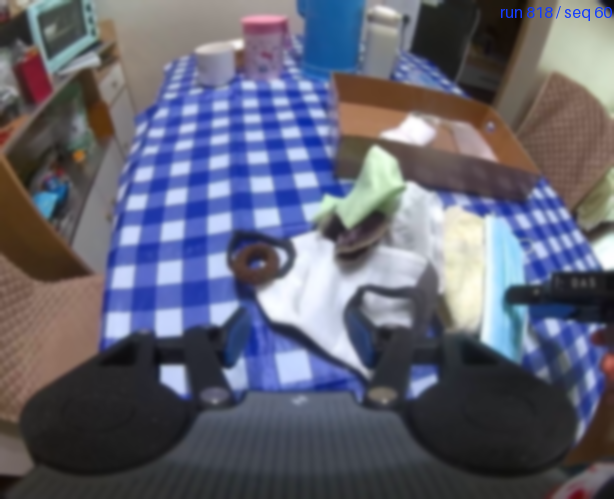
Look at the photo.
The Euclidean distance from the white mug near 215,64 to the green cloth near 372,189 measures 0.451 m.
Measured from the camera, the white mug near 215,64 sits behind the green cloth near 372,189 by 0.235 m.
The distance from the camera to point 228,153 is 0.380 m.
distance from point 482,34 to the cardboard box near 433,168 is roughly 3.891 m
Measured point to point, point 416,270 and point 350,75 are 0.375 m apart.
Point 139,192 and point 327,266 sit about 0.265 m from each other.
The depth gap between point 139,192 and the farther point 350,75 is 0.096 m.
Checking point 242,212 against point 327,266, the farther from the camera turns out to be point 242,212.
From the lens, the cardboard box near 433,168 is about 0.335 m away.
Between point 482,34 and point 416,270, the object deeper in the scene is point 482,34.
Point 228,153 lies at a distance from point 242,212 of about 0.114 m.
